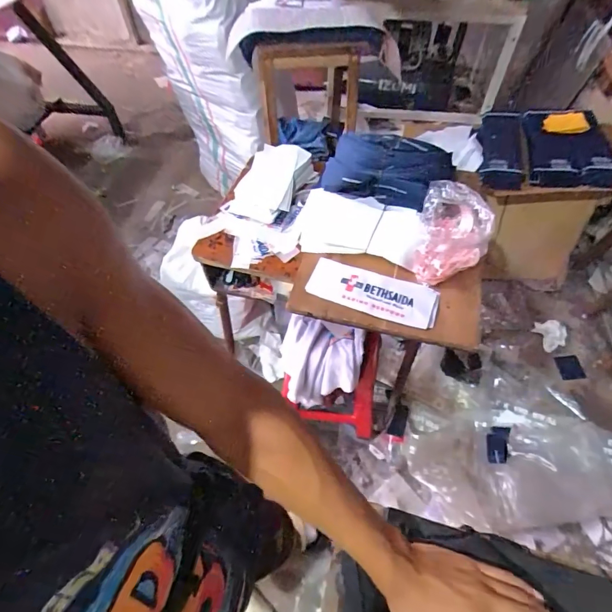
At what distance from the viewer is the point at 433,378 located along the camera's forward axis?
146.2 centimetres

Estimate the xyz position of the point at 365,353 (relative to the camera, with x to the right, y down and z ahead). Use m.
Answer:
(0.164, 0.132, 1.086)

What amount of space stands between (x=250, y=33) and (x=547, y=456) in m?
1.499

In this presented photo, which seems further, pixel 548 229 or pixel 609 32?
pixel 609 32

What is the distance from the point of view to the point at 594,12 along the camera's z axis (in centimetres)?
197.1

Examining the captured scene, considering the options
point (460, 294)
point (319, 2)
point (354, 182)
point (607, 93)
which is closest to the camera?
point (460, 294)

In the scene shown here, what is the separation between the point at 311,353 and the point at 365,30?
2.841ft

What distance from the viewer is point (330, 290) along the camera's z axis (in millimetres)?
841

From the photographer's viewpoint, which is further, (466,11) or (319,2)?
(466,11)

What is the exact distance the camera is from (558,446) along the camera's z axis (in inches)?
49.27

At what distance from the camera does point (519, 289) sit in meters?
1.666

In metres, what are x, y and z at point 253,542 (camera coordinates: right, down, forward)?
(-0.075, 0.339, 0.566)

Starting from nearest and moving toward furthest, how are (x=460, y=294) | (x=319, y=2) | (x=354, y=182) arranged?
(x=460, y=294) < (x=354, y=182) < (x=319, y=2)

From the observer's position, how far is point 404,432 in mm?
1333

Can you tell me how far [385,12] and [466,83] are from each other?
0.703m

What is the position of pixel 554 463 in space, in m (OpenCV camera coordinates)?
(0.756, 0.479, 1.200)

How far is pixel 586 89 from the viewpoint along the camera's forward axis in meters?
1.719

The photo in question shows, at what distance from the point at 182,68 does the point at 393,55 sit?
35.02 inches

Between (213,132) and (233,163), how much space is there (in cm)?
16.7

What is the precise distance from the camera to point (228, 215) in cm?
102.6

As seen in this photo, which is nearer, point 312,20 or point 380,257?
point 380,257

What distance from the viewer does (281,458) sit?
1.187ft

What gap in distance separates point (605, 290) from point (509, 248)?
36.2cm
